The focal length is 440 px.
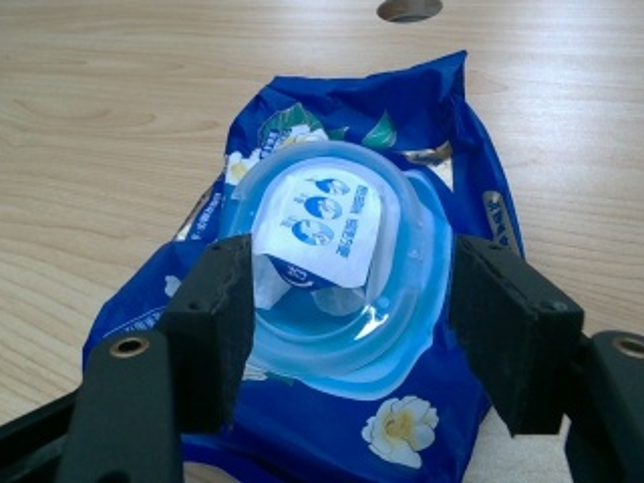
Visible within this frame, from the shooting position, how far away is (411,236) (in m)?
0.169

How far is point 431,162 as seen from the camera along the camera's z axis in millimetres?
202

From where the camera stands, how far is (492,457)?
13.7 cm

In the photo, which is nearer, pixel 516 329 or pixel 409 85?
pixel 516 329

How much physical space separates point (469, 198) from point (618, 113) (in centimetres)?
11.4

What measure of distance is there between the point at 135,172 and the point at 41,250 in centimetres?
6.6

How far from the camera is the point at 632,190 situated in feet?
0.640

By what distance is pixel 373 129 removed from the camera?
224mm

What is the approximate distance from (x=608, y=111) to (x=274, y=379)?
22.0 centimetres

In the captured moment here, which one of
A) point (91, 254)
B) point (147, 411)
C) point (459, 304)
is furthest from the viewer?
point (91, 254)

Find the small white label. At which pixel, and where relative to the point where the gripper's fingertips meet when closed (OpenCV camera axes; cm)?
(318, 228), offset (-0.9, -1.1, 4.4)

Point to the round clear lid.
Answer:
[345,250]

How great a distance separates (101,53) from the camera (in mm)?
369

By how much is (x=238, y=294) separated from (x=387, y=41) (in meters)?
0.279

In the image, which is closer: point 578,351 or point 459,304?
point 578,351

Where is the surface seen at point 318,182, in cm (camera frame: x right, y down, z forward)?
(-0.1, -2.4, 17.6)

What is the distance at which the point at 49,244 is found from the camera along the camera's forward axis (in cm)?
22.8

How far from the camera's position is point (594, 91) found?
9.51 inches

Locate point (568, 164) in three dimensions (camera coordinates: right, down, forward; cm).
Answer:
(11.8, -3.7, 21.1)
